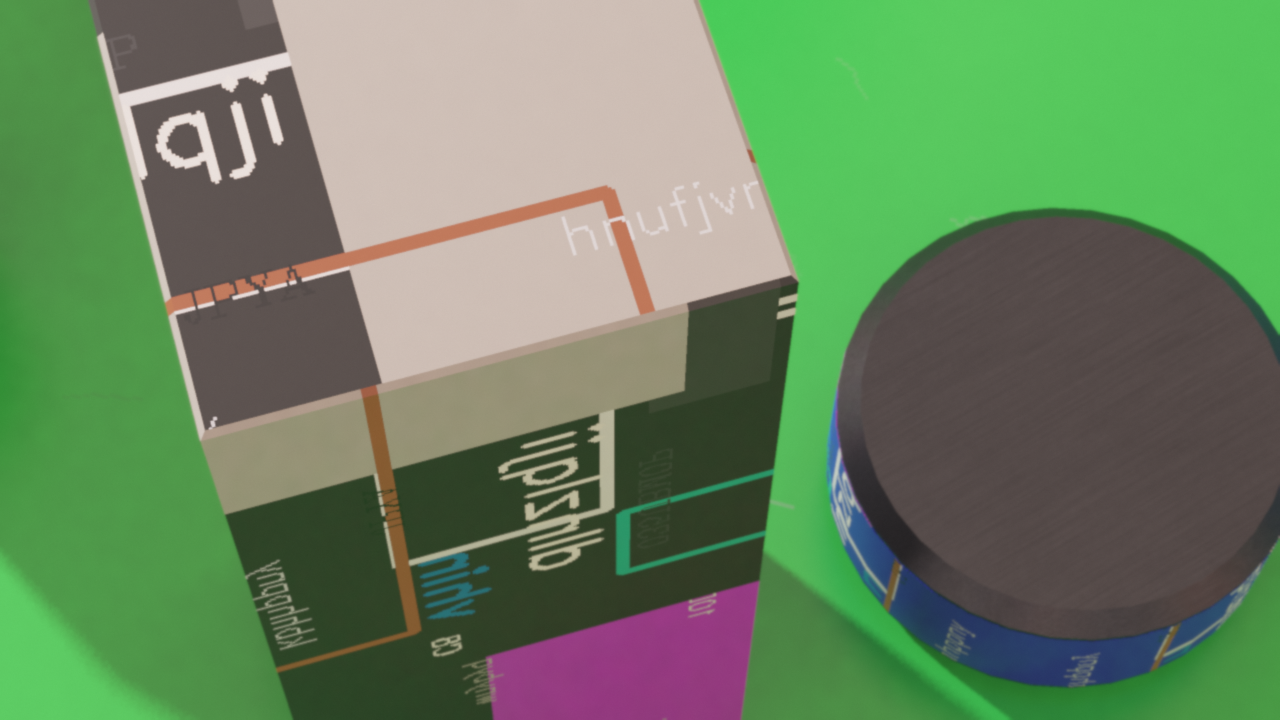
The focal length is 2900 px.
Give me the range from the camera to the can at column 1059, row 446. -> That's 51.7 centimetres.
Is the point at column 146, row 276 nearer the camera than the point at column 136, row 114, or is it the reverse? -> That would be the point at column 136, row 114.
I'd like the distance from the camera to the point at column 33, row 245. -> 57.1 centimetres.
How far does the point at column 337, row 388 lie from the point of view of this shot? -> Its depth is about 33.6 centimetres.
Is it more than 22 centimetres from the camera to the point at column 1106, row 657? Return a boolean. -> true
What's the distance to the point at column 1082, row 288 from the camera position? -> Approximately 53.0 centimetres.
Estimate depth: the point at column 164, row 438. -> Somewhere near 55.4 centimetres.
